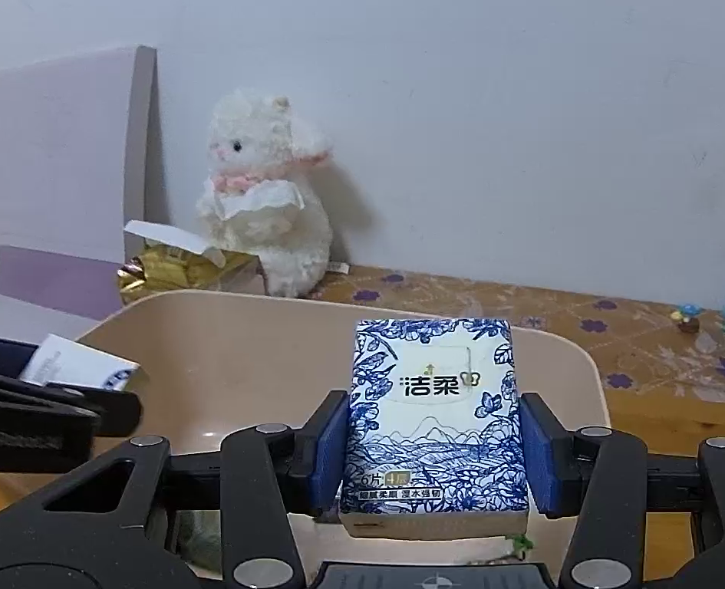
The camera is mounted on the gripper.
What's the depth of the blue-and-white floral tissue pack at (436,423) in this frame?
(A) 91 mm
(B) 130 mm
(B)

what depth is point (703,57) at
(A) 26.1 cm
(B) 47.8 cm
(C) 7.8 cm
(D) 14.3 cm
(B)

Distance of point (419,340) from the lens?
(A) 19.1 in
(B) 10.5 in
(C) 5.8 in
(C)

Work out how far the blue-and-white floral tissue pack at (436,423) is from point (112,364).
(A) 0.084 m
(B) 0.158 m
(B)

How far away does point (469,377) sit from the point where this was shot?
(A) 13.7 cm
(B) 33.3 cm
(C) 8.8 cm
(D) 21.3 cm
(A)

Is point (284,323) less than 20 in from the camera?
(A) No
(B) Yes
(B)

